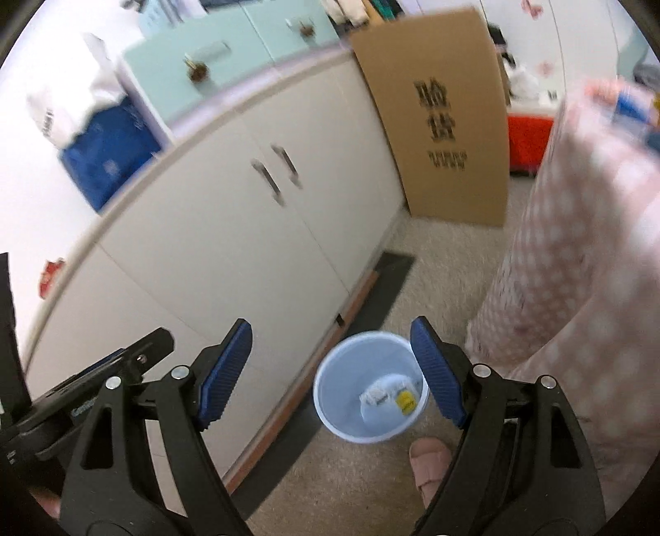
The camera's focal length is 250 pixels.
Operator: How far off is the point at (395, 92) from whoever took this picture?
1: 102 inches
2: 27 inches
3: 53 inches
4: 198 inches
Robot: 2
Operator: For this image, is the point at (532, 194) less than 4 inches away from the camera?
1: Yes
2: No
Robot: 2
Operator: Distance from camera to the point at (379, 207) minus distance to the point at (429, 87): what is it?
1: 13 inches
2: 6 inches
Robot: 1
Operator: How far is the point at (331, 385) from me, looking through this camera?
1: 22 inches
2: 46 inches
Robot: 1
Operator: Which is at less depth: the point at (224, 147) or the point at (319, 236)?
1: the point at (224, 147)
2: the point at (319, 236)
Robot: 1
